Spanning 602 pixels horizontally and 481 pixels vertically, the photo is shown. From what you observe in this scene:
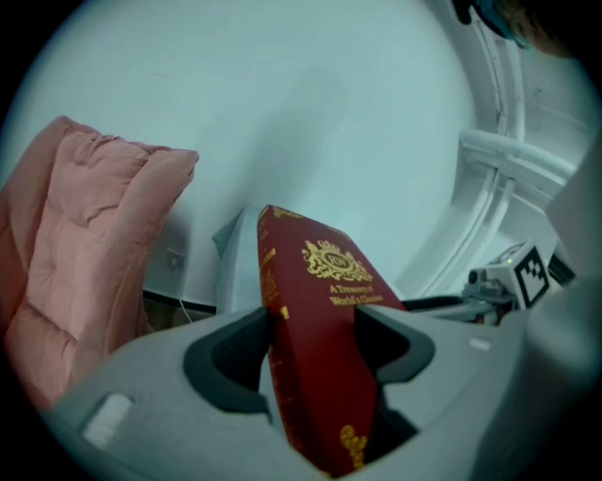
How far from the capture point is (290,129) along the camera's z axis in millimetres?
424

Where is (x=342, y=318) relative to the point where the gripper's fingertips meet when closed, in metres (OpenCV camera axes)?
(0.025, 0.018, 0.004)

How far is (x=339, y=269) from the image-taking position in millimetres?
155

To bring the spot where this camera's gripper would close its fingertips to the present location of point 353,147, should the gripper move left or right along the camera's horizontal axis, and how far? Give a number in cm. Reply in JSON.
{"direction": "right", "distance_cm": 19.3}

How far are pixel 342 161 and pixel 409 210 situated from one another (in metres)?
0.684

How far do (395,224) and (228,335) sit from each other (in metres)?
1.072

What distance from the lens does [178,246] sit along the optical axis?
47.4 centimetres

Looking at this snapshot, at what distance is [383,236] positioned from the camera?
0.899m

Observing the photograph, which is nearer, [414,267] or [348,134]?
[348,134]

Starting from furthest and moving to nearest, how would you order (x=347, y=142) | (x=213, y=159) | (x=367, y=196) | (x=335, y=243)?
(x=367, y=196), (x=347, y=142), (x=213, y=159), (x=335, y=243)

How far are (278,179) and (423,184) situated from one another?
998mm

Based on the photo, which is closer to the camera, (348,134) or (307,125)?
(307,125)

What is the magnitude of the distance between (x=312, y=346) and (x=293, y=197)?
535 mm

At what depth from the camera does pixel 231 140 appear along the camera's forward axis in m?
0.382

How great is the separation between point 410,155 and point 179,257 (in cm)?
130.6

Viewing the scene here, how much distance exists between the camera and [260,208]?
1.744 feet

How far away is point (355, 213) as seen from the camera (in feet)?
2.337

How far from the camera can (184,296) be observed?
23.25 inches

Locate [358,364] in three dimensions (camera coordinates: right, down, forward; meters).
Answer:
(0.043, 0.102, 0.089)

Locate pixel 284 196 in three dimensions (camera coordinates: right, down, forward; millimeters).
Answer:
(-87, -170, 545)

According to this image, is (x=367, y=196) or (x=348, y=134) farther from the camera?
(x=367, y=196)

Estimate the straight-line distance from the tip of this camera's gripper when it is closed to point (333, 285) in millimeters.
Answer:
33

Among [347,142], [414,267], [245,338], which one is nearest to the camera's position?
[245,338]

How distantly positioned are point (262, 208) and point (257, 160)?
18.1cm

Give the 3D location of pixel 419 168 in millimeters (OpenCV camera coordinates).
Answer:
(726, -457, 710)

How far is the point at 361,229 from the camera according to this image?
2.586 feet

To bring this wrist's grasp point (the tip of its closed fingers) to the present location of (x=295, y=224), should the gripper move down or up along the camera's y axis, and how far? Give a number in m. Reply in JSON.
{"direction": "up", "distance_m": 0.073}
